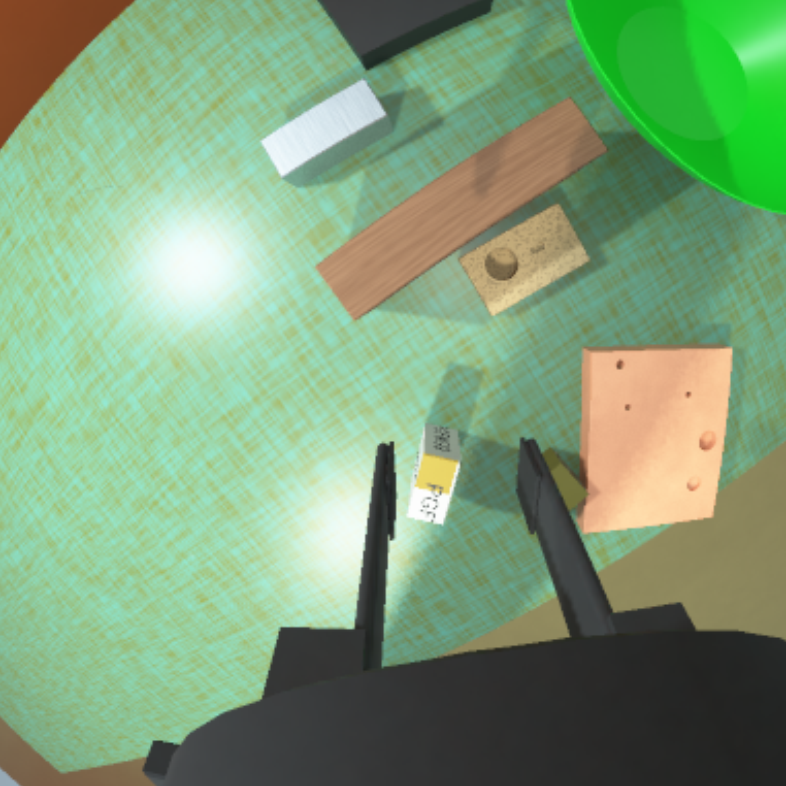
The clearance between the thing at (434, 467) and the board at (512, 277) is 7.5 centimeters.
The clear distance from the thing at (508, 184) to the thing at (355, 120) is 5.0 centimeters.
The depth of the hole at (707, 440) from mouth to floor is 0.7 centimeters.
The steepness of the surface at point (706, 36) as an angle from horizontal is 2°.
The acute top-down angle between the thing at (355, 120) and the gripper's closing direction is 28°.
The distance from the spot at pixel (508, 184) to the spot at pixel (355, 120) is 9.3 centimeters.
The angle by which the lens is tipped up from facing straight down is 15°.
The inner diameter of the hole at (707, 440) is 1.4 centimeters.
